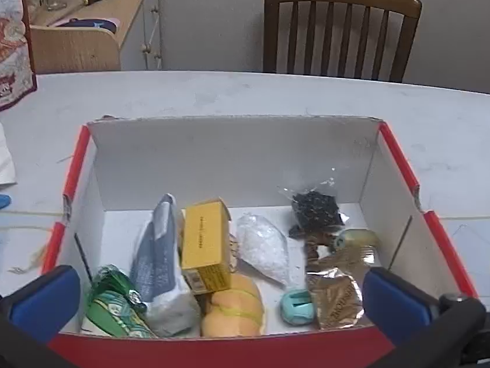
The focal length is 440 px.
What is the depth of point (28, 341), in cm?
7.4
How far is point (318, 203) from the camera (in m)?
0.412
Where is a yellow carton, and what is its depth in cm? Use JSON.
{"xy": [205, 251], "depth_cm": 30.9}
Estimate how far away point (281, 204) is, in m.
0.446
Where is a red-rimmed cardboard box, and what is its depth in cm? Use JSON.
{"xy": [247, 161], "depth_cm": 41.1}
